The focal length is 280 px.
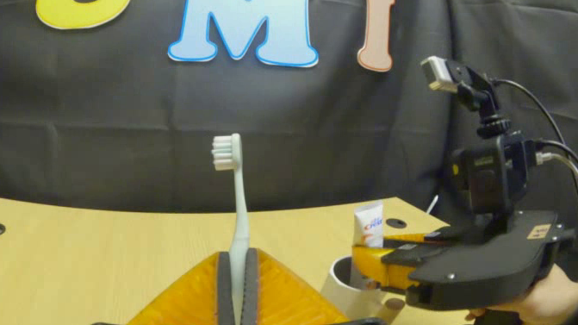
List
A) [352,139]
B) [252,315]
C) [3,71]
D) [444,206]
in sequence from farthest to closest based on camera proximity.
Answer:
[444,206] > [352,139] > [3,71] > [252,315]

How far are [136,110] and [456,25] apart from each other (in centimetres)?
122.4

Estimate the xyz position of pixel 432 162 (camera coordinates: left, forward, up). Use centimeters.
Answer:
(-60.6, 104.2, -1.5)

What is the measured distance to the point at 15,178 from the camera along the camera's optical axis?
47.6cm

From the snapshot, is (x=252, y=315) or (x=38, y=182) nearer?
(x=252, y=315)

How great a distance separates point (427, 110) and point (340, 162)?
1.490 feet

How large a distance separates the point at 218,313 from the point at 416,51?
1.084 meters

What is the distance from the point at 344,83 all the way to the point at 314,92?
10.8 centimetres

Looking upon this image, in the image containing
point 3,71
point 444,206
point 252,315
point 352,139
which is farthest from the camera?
point 444,206

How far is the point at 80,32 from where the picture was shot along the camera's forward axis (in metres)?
0.469

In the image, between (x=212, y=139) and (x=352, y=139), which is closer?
(x=212, y=139)

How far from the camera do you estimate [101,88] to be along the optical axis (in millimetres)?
535

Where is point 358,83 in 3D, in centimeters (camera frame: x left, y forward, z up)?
(-22.7, 81.2, 27.2)

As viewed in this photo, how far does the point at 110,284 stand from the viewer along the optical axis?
31.7 centimetres

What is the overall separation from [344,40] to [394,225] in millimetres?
610

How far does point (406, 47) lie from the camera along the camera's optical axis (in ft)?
2.821

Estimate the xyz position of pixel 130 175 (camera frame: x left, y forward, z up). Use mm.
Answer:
(399, 617, -46)

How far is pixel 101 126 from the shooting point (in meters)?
0.557

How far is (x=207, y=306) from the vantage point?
0.087 metres

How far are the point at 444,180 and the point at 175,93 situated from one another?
41.34 inches

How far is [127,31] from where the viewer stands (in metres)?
0.523

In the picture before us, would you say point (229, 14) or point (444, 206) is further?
point (444, 206)

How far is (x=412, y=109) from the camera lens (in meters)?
0.930
